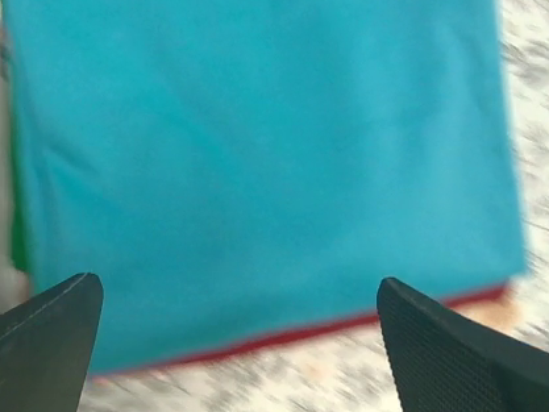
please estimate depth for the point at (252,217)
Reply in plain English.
The depth is 231 mm.

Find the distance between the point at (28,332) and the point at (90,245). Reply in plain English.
That's roughly 125 mm.

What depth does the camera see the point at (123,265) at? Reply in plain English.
I'd say 217 mm.

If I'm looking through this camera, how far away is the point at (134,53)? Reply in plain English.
Roughly 239 mm from the viewpoint.

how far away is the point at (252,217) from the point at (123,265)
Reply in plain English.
My estimate is 60 mm.

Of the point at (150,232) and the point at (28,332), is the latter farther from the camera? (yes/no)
No.

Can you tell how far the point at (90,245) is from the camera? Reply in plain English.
That's 219 mm.

